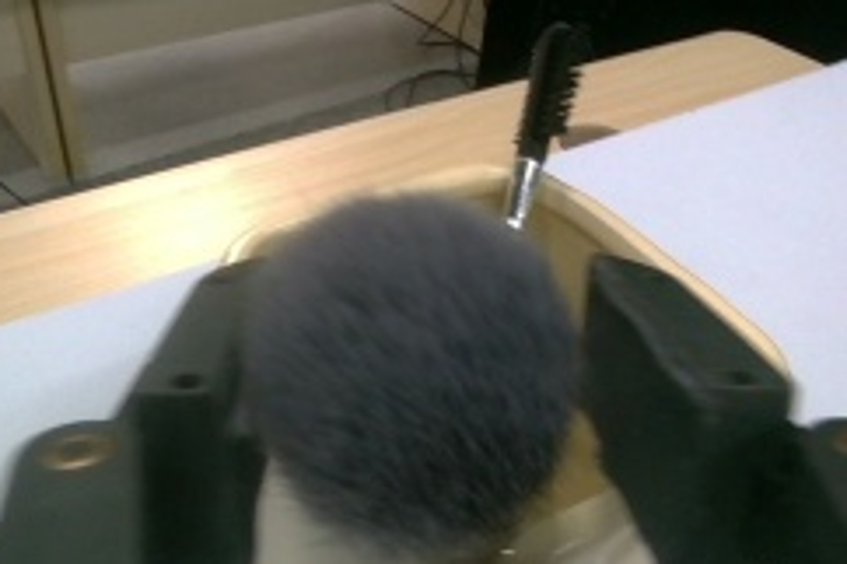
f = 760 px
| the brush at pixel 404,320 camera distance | 6.5 cm |
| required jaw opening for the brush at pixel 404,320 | 2.4 cm |
